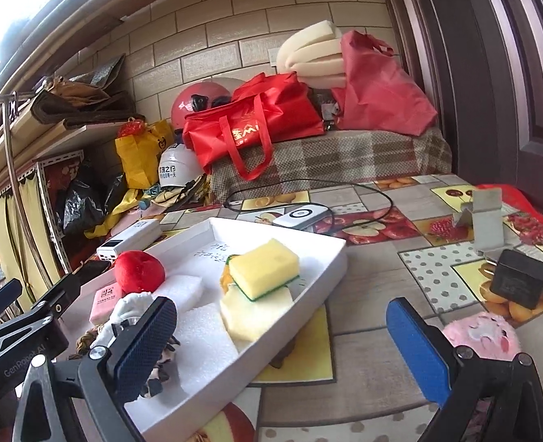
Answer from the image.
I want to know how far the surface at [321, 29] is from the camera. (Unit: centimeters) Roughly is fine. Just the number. 57
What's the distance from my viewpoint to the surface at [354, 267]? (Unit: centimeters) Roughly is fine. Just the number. 29
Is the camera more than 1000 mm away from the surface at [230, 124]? No
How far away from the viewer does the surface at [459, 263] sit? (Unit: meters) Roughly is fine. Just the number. 0.24
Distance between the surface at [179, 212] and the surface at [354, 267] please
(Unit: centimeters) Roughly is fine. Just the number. 48
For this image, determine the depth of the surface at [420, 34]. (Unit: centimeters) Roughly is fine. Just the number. 54
